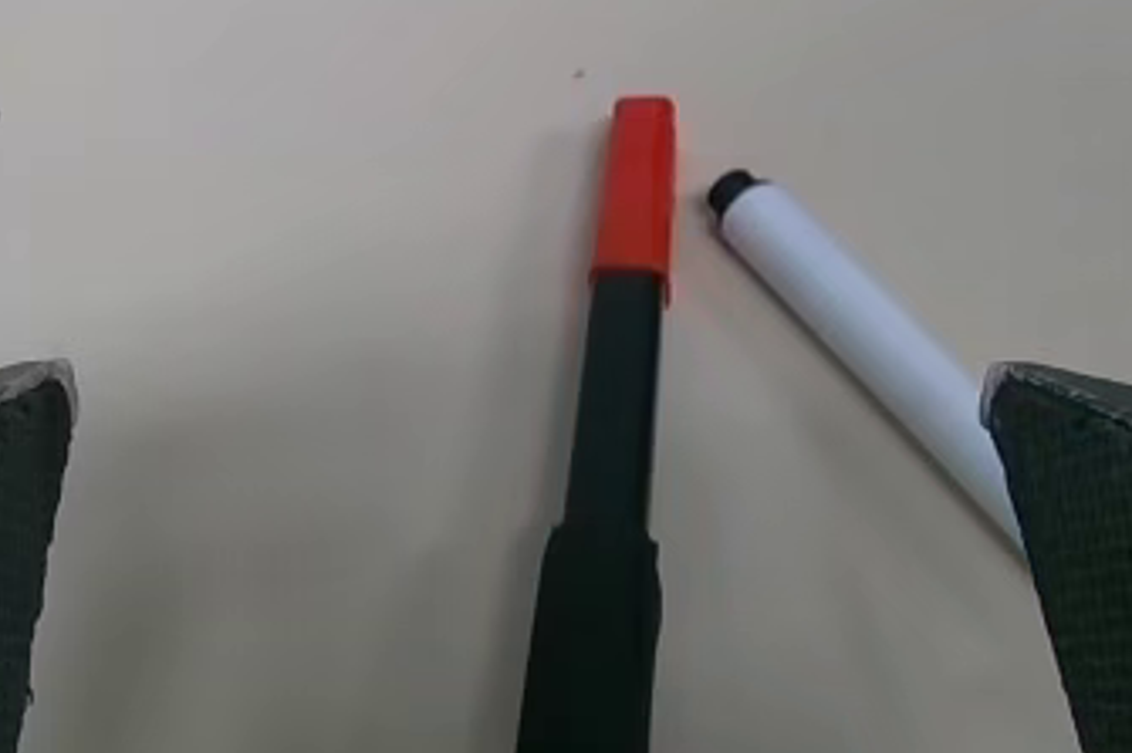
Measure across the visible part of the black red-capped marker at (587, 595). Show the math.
True size ≈ 1.2 cm
Edge pixels: (537, 591), (659, 601)
Size in pixels = √((659 - 537)² + (601 - 591)²) = 122 px
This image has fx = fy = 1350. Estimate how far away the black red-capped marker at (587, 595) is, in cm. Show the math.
Depth = focal length × true size / size in pixels = 1350 × 1.2 / 122 = 13.3 cm
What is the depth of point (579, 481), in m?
0.15
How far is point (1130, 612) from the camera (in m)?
0.08
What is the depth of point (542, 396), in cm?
16.5
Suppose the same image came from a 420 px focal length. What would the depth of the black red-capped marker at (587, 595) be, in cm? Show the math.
Depth = focal length × true size / size in pixels = 420 × 1.2 / 122 = 4.1 cm
